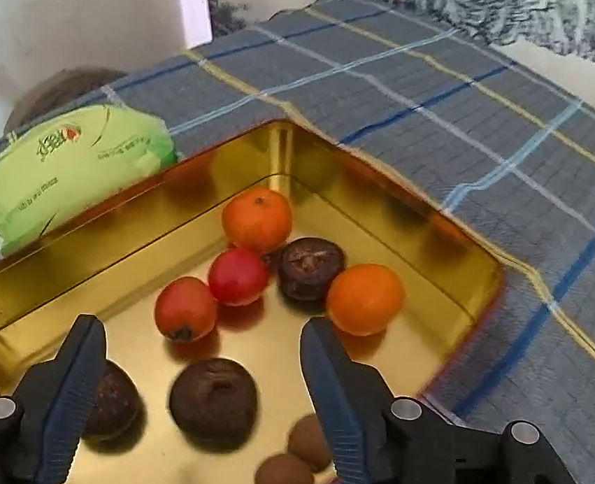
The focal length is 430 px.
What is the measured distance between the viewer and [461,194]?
11.96 inches

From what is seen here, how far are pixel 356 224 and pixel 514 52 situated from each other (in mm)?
522

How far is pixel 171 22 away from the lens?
957 mm

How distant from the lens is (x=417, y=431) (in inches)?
2.92

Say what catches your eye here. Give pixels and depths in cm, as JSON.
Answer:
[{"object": "dark brown fruit", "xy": [213, 403], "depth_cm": 17.3}, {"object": "red-and-gold tin", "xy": [472, 298], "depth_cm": 22.9}]

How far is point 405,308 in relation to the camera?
242 millimetres

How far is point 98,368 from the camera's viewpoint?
0.098 meters

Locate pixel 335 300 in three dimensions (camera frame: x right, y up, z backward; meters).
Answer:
(0.020, -0.029, -0.215)

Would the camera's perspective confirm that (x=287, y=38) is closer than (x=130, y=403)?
No

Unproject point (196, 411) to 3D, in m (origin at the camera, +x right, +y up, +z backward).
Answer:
(-0.040, -0.074, -0.172)

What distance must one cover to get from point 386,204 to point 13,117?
0.862 metres

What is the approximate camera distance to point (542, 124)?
1.285 feet

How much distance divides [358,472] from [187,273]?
7.71 inches

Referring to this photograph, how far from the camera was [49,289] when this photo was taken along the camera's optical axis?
21.6 centimetres

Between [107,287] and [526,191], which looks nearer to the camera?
[107,287]

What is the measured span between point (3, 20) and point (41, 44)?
0.109m

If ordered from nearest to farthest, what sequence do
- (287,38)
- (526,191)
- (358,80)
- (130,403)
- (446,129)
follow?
(130,403) < (526,191) < (446,129) < (358,80) < (287,38)

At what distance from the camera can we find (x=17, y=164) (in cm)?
21.2
